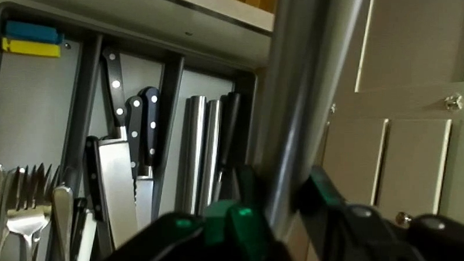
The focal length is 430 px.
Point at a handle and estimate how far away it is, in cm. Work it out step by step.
Pixel: (113, 84)
Edges: (108, 46), (119, 127)
Apparent span = sqrt((119 - 108)**2 + (127 - 46)**2) = 82 px
Physical span ~ 9.9 cm
Depth = focal length * physical span / apparent span = 430 * 9.9 / 82 = 51.9 cm
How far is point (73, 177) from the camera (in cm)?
51.4
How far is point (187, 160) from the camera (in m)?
0.580
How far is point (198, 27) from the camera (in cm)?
47.6
